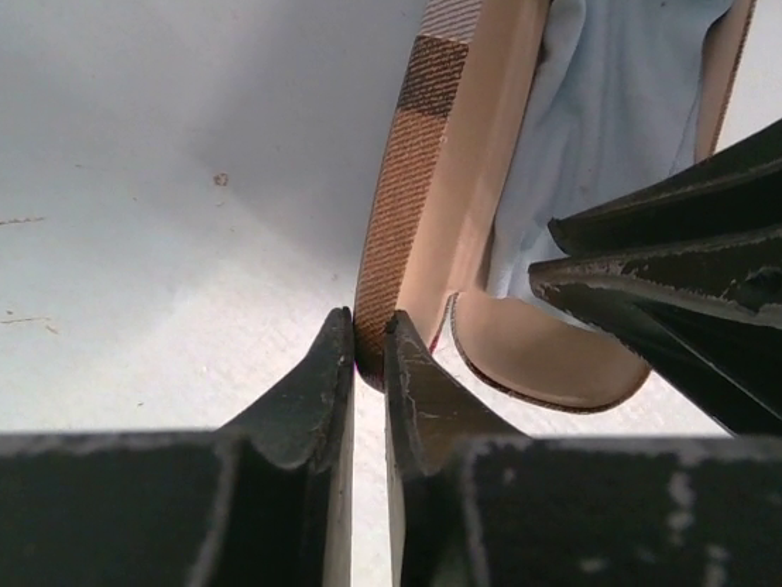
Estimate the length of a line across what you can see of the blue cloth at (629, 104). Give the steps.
Real size ≈ 5.0 cm
Edge pixels: (533, 88), (697, 117)
Apparent size = sqrt((697 - 533)^2 + (117 - 88)^2) = 167 px
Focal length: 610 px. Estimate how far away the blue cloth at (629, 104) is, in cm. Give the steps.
Distance from the camera = focal length * real size / apparent size = 610 * 5.0 / 167 = 18.3 cm
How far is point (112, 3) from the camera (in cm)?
16.0
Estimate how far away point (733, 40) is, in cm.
17.5
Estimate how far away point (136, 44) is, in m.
0.164
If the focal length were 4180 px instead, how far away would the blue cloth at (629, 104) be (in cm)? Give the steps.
Distance from the camera = focal length * real size / apparent size = 4180 * 5.0 / 167 = 125.1 cm
